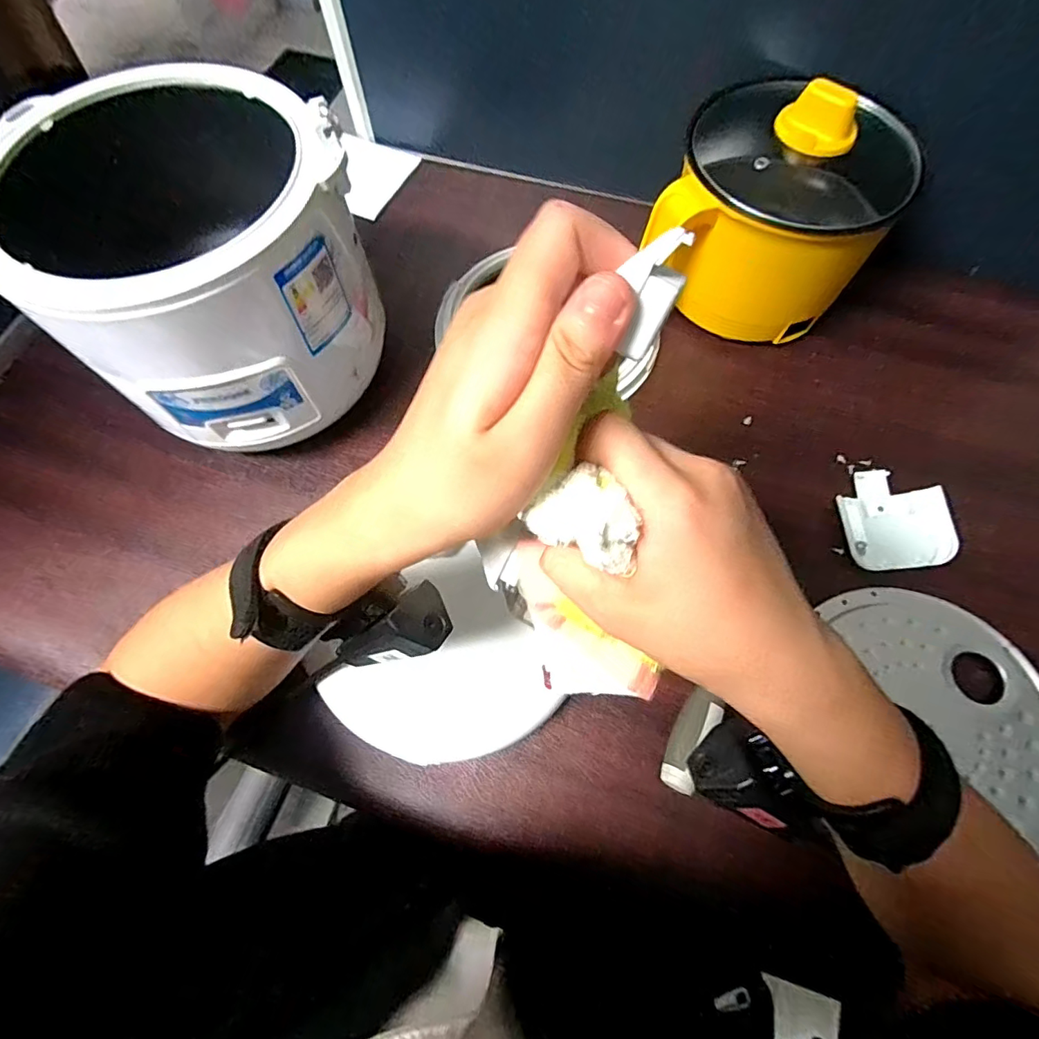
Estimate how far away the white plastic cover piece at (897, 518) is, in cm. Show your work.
Edge pixels: (840, 520), (953, 520)
Physical size ≈ 8.6 cm
Size in pixels = 953 - 840 = 113 px
Focal length ≈ 510 px
Depth = focal length · physical size / size in pixels = 510 · 8.6 / 113 = 38.8 cm
